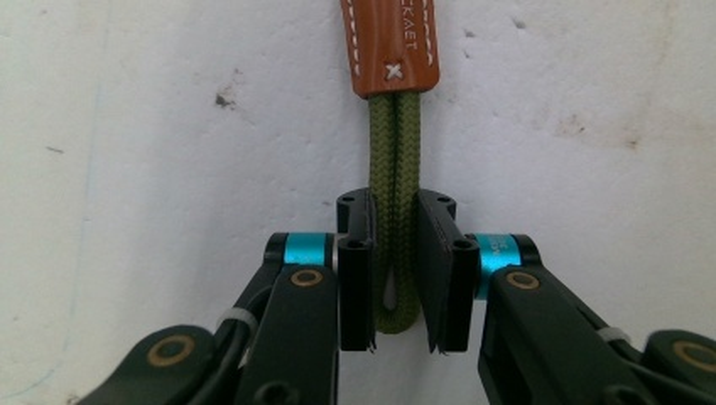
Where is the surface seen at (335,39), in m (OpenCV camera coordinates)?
(-0.007, -0.048, 0.107)

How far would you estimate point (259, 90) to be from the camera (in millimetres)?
110

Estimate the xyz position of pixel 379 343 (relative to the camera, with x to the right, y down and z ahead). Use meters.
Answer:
(0.007, 0.045, 0.118)

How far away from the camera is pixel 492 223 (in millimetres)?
111

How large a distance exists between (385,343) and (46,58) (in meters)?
0.139

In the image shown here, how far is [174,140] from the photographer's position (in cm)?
11.4

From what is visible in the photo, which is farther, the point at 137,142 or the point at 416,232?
the point at 137,142

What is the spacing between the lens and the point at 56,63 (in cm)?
11.3

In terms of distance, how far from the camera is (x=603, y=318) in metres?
0.112

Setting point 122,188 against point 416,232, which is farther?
point 122,188

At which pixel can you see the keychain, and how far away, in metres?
(394,169), 0.092 metres

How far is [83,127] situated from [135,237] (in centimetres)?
3.8

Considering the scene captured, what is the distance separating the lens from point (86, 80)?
11.3 centimetres

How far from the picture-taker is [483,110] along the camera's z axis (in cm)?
10.7

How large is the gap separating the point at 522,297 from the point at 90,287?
13.3 cm

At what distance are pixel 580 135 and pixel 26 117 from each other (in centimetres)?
17.1

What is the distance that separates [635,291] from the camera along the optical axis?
0.110m
